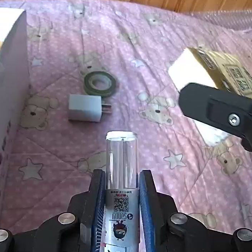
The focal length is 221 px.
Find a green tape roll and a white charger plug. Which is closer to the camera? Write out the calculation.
Green tape roll: pixel (101, 83), depth ≈ 32.6 cm
White charger plug: pixel (86, 108), depth ≈ 27.3 cm
Depths: 27.3 < 32.6
Closer: white charger plug
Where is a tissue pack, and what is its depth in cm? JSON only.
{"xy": [216, 68], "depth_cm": 11.3}
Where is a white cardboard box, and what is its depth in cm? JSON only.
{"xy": [5, 111], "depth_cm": 18.7}
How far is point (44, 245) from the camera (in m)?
0.06
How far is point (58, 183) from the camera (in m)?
0.23
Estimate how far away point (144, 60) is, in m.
0.39
